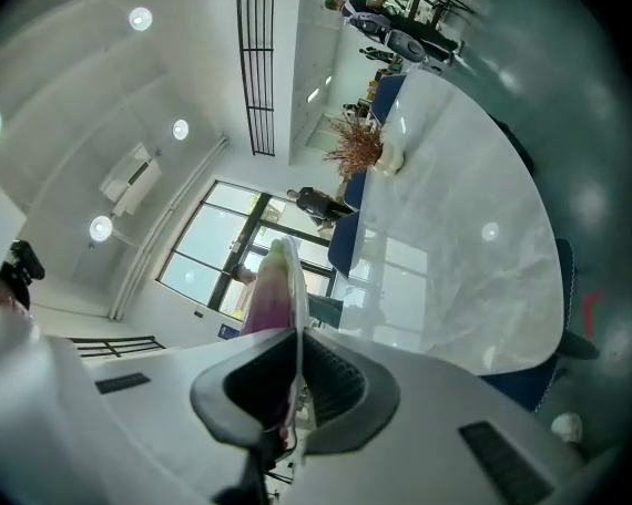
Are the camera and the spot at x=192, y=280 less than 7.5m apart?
yes
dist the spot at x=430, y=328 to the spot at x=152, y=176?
They're about 5.72m apart.
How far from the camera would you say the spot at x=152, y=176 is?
Around 3.04m.
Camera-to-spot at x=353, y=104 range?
Approximately 4.65m.
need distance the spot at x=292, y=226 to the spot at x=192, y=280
Approximately 3.13m.
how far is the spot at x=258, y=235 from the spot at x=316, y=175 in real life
Best guess: 2.61m.
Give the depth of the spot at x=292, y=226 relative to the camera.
Close to 4.70m.
